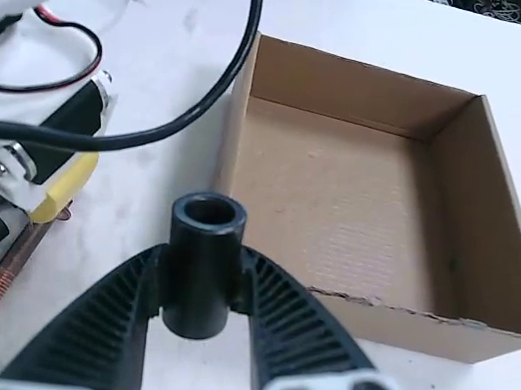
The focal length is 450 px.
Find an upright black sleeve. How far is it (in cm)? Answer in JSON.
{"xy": [208, 232], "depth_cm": 11.1}
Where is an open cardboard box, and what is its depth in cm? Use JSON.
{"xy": [359, 98], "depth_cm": 28.0}
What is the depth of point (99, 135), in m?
0.158
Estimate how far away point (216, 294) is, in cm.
12.0
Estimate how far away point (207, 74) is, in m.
0.296
